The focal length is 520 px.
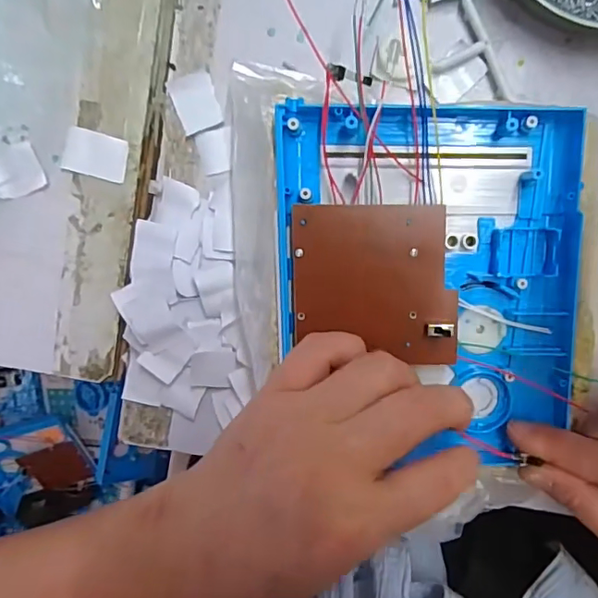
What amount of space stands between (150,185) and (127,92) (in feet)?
0.139

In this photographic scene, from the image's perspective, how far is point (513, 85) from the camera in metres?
0.253

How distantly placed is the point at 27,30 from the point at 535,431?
0.986ft

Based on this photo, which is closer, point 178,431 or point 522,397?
point 522,397

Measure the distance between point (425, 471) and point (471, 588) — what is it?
166mm

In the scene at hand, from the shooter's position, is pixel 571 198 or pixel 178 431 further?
pixel 178 431

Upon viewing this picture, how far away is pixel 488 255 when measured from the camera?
231 millimetres

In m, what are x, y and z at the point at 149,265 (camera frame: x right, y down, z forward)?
(-0.071, -0.015, 0.273)

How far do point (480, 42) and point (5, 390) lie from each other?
2.522 ft

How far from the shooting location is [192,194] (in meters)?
0.276

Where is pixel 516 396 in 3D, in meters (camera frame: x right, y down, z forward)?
(0.109, 0.049, 0.240)

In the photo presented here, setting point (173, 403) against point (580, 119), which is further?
point (173, 403)

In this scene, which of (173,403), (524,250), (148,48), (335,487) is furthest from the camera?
(173,403)

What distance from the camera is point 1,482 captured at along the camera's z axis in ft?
2.494

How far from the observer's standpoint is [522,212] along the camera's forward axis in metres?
0.226

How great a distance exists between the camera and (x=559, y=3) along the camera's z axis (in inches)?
9.65

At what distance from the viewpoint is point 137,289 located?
27.2 centimetres

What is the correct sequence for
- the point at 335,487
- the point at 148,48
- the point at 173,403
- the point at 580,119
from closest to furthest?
1. the point at 335,487
2. the point at 580,119
3. the point at 148,48
4. the point at 173,403

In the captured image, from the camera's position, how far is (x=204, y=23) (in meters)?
0.271

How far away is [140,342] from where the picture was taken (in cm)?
27.6

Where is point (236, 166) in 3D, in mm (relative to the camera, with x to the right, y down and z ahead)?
(-26, -60, 249)

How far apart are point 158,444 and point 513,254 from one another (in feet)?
0.691

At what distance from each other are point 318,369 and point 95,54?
0.183m
